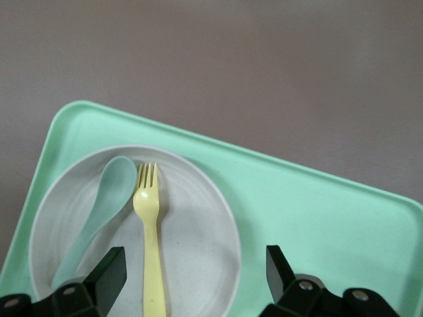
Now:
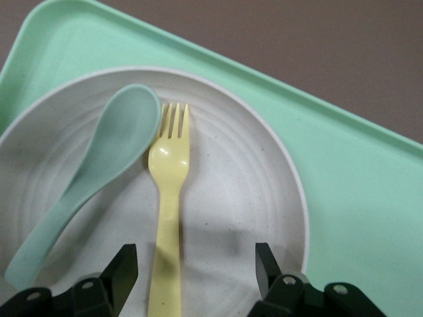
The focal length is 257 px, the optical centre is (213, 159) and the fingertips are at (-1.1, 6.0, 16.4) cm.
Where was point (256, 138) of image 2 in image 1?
[202, 181]
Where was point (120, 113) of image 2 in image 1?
[112, 174]
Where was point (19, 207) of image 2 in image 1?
[57, 241]
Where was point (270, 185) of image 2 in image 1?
[217, 212]
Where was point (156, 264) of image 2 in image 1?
[145, 273]
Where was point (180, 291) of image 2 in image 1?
[163, 291]
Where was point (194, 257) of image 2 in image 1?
[171, 267]
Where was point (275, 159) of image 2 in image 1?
[214, 195]
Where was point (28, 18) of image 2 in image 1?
[54, 120]
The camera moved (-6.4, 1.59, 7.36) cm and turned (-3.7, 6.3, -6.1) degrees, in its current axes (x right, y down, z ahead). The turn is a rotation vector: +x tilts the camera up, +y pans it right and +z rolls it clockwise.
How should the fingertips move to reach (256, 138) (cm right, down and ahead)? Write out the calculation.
In image 1: (202, 181)
Lens distortion: small
Without the rotation = (202, 181) rotated by (3.7, -6.3, 6.1) degrees = (172, 162)
Shift in x = 172 - 256 = -84 px
Pixels from centre = 172 - 213 = -41 px
Depth = (focal length * move right - pixels from centre * move ahead) / shift = (257 * (-6.4) - (-41) * 7.36) / (-84) = (-1644.8 - (-301.76)) / (-84) = -1343.04 / (-84) = 16.0 cm
Right of the camera = (x - centre x) * depth / focal length = (256 - 213) * 16.0 / 257 = 2.7 cm
Down from the camera = (y - centre y) * depth / focal length = (138 - 159) * 16.0 / 257 = -1.3 cm
Offset = (right, down, depth) - fingertips = (2.7, -1.3, 16.0) - (-1.1, 6.0, 16.4) = (3.8, -7.3, -0.4) cm
Is that point where the fingertips would close? no
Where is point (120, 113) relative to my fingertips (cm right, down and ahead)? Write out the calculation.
In image 1: (112, 174)
Lens distortion: small
Without the rotation = (112, 174) rotated by (3.7, -6.3, 6.1) degrees = (78, 145)
Shift in x = 78 - 120 = -42 px
Pixels from centre = 78 - 213 = -135 px
Depth = (focal length * move right - pixels from centre * move ahead) / shift = (257 * (-6.4) - (-135) * 7.36) / (-42) = (-1644.8 - (-993.6)) / (-42) = -651.2 / (-42) = 15.5 cm
Right of the camera = (x - centre x) * depth / focal length = (120 - 213) * 15.5 / 257 = -5.6 cm
Down from the camera = (y - centre y) * depth / focal length = (113 - 159) * 15.5 / 257 = -2.8 cm
Offset = (right, down, depth) - fingertips = (-5.6, -2.8, 15.5) - (-1.1, 6.0, 16.4) = (-4.5, -8.8, -0.9) cm
Is that point where the fingertips would close? no
